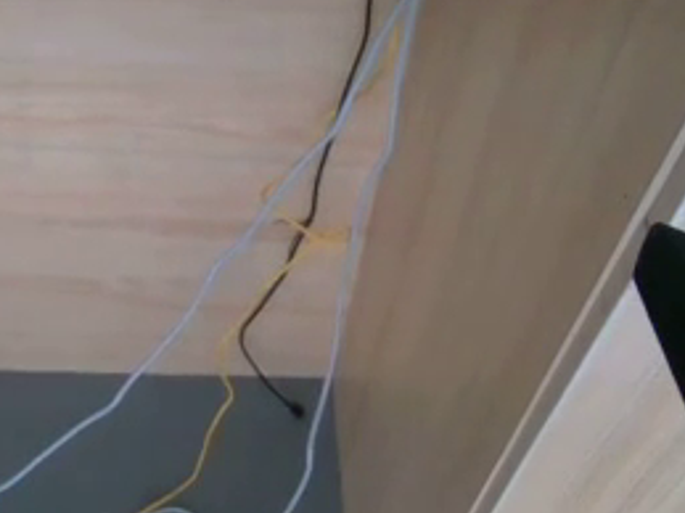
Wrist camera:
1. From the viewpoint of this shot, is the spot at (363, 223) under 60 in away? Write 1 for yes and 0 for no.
1
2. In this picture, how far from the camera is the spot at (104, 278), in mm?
1135 mm from the camera.
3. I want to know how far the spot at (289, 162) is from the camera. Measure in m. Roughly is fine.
1.02 m.
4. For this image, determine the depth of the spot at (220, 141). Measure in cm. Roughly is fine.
99 cm from the camera.
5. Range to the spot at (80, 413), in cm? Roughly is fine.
About 123 cm.
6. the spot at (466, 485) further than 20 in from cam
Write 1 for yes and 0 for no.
1
